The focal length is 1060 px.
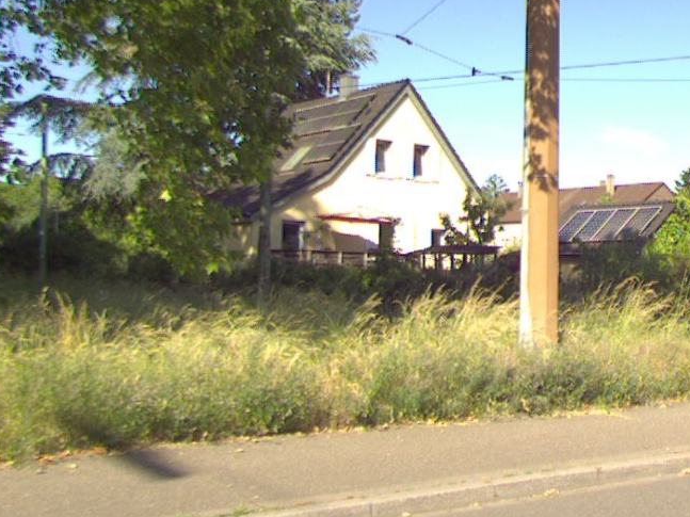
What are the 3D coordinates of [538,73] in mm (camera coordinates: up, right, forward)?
(2137, 2298, 12481)

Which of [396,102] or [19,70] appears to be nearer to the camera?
[19,70]

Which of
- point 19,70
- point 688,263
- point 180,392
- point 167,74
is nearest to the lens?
point 180,392

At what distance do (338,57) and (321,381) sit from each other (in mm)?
39819

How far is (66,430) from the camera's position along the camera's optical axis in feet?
27.9

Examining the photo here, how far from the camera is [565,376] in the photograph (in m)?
10.5

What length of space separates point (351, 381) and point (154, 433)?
1843 millimetres

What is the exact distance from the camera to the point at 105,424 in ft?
28.3

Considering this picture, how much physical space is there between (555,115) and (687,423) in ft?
14.0

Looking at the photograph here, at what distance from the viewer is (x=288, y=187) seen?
1480 inches

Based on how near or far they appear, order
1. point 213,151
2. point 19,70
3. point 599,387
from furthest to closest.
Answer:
point 19,70 → point 213,151 → point 599,387

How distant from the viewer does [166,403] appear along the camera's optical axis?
28.1 feet

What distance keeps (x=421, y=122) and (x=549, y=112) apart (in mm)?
28147

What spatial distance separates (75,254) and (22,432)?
3854 centimetres

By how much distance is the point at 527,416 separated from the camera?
9.98m

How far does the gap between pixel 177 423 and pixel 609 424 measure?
381cm

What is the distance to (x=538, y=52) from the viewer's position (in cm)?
1251

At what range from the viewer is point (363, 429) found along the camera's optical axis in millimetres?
9413

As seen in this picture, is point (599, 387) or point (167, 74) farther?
point (167, 74)

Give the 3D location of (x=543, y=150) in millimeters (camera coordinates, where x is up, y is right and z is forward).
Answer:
(1244, 2363, 12457)

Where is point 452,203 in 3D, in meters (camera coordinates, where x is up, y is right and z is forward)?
(2.08, 4.23, 41.15)

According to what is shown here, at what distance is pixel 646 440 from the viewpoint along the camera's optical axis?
348 inches

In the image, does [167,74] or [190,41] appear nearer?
[190,41]
